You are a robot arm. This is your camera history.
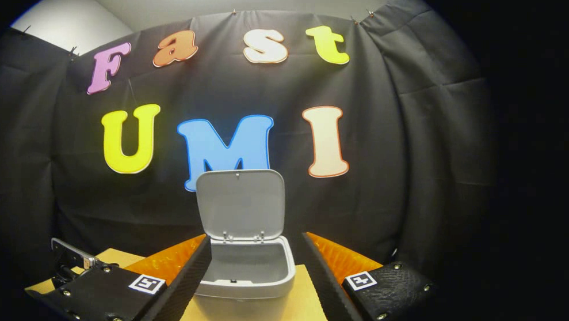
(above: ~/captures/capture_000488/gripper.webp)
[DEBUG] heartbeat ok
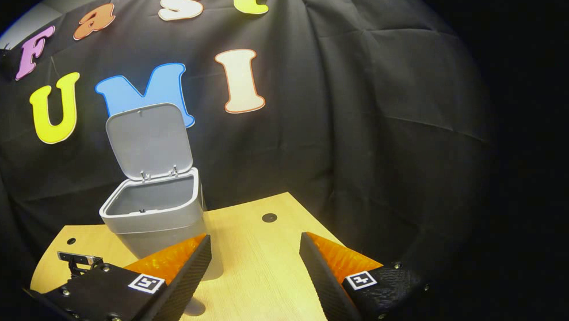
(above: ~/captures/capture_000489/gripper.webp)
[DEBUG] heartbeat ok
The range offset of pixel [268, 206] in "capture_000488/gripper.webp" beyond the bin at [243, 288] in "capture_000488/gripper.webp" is 173 mm.
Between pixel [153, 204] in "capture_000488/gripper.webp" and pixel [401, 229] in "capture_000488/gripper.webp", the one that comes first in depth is pixel [153, 204] in "capture_000488/gripper.webp".
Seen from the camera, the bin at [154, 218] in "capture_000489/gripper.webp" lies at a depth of 238 mm.
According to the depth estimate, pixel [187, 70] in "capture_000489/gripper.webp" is 530 mm from the camera.
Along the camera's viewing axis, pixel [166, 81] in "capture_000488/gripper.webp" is 546 mm out.
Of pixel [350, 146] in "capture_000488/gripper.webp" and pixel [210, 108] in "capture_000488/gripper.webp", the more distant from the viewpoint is pixel [350, 146] in "capture_000488/gripper.webp".
